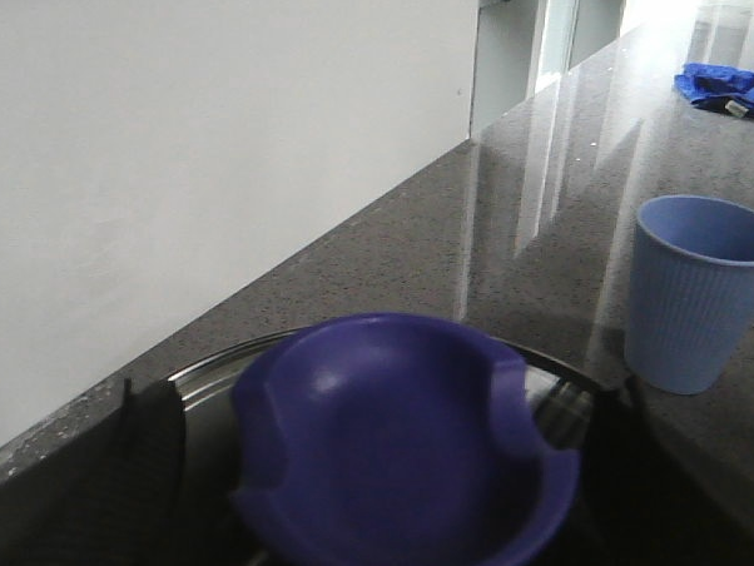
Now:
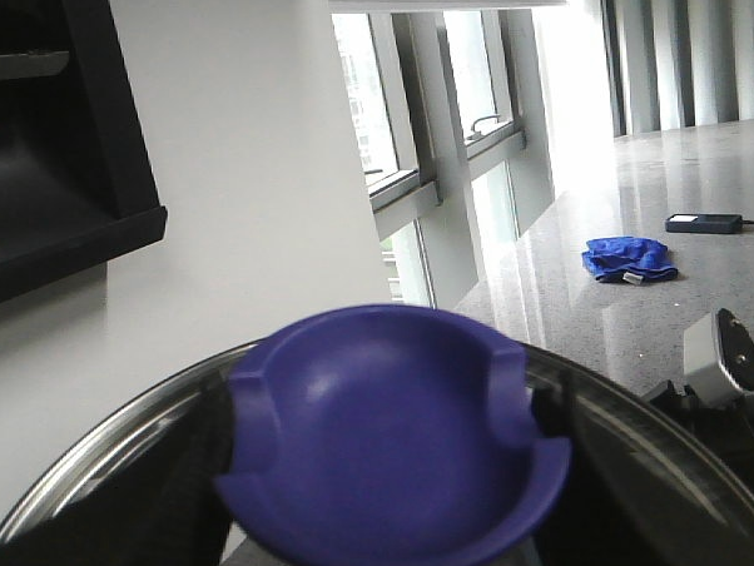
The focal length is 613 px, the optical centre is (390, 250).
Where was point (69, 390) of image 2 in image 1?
[134, 1]
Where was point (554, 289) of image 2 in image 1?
[641, 104]
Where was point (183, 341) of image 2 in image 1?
[268, 1]
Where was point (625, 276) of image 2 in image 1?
[729, 104]
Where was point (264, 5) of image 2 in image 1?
out of view
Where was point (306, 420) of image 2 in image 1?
moved
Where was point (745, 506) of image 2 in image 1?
moved
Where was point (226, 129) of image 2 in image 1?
out of view
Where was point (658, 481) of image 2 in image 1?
on the gripper
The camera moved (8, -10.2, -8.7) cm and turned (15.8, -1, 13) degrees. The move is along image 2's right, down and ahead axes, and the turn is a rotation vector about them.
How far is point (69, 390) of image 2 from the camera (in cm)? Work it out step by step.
Match in image 1: (134, 1)
Lens distortion: small
Corrected for the turn = (134, 1) rotated by (-15.8, 1, -13) degrees = (133, 239)
Shift in y = 239 - 390 = -151 px
Pixels from centre = 239 - 250 = -11 px
Depth = (focal length · move down - pixels from centre · move ahead) / shift = (613 · (-10.2) - (-11) · (-8.7)) / (-151) = (-6252.6 - 95.7) / (-151) = -6348.3 / (-151) = 42.0 cm
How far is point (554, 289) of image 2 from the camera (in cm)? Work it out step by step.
Match in image 1: (641, 104)
Lens distortion: small
Corrected for the turn = (641, 104) rotated by (-15.8, 1, -13) degrees = (624, 222)
Shift in x = 624 - 554 = 70 px
Pixels from centre = 624 - 390 = 234 px
Depth = (focal length · move right - pixels from centre · move ahead) / shift = (613 · 8 - 234 · (-8.7)) / 70 = (4904 - (-2035.8)) / 70 = 6939.8 / 70 = 99.1 cm
